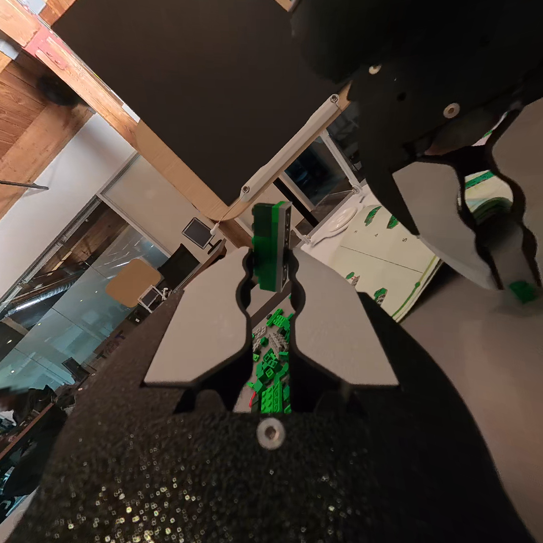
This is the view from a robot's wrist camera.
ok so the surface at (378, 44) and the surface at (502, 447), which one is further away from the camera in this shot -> The surface at (502, 447).
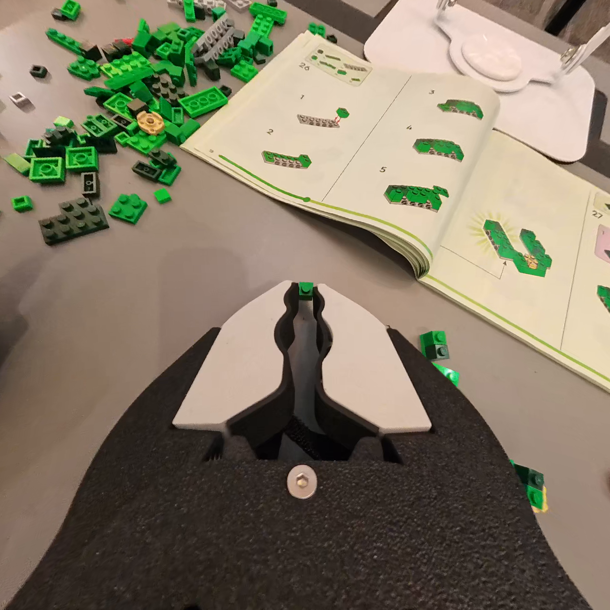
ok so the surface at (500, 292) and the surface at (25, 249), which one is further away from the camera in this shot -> The surface at (500, 292).
